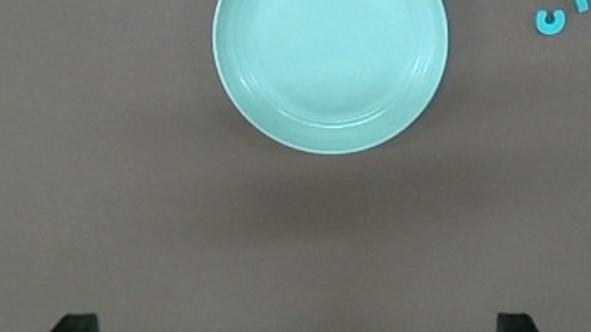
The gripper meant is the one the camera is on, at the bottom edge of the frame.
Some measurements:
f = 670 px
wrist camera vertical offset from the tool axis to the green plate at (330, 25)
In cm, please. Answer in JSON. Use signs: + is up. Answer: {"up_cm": 6.9}
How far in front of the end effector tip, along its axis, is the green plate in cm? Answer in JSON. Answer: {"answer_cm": 42.5}
